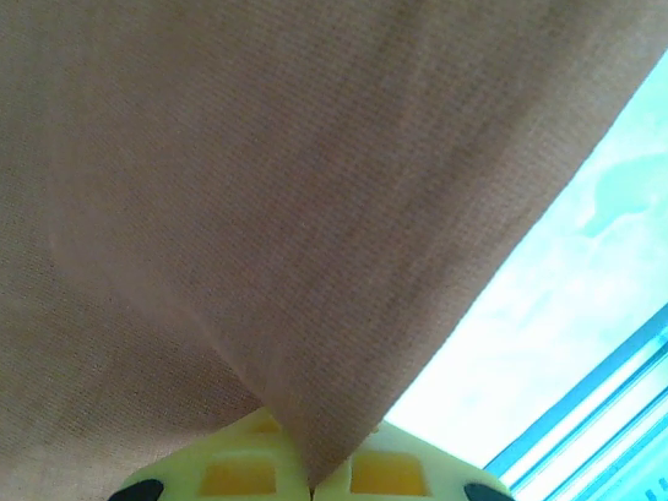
**Question:** Please report how much more distance separates the camera from point column 113, row 1 than from point column 391, row 448. Give it in centimetres. Just the number.
**Answer:** 3.7

**Question:** Estimate the distance that separates point column 18, row 254 and point column 144, row 167. Give it in centimetres. Just the number.
**Answer:** 5.1

**Question:** What's the distance from my viewpoint to point column 144, row 167? Give it in centimetres. Just the number.
**Answer:** 11.3

